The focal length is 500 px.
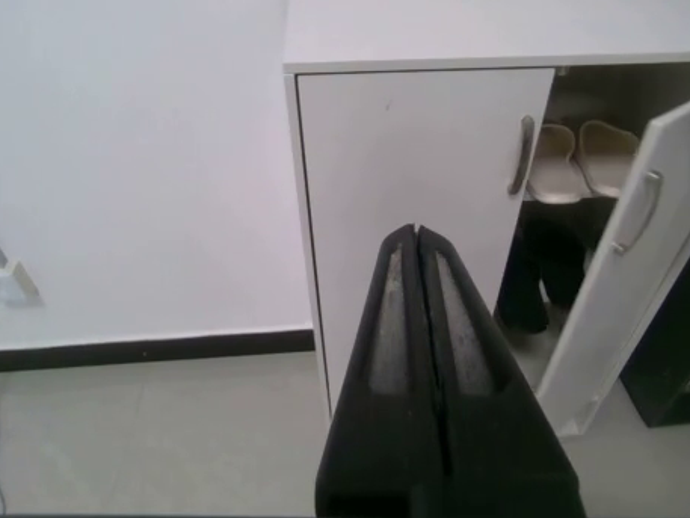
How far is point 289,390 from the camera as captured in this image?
1.007 meters

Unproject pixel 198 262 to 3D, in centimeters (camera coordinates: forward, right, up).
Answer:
(89.0, -25.7, -0.6)

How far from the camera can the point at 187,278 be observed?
3.003 ft

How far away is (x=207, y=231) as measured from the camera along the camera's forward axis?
84.5cm

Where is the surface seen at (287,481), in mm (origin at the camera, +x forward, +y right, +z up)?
(882, -101, -395)

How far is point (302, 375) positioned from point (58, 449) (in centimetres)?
46.7

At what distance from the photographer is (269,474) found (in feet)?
2.926

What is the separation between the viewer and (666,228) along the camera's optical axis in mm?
510

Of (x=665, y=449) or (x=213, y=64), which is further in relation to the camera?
(x=665, y=449)

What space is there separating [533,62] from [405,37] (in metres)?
0.110

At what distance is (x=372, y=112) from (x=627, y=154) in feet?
1.296

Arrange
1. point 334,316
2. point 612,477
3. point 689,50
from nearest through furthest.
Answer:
point 689,50 → point 334,316 → point 612,477

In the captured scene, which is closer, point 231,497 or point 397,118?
point 397,118

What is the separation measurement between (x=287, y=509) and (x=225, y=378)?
1.031ft

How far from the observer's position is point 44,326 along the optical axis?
0.980 m

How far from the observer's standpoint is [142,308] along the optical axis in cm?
96.4

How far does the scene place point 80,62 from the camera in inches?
25.48

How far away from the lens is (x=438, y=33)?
1.398ft

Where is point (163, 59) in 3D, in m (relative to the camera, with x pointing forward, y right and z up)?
(0.650, -0.231, 0.255)

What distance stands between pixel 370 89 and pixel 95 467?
0.863 m

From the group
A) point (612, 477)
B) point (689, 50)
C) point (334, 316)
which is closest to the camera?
point (689, 50)

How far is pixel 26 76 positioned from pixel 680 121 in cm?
74.2

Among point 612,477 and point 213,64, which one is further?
point 612,477
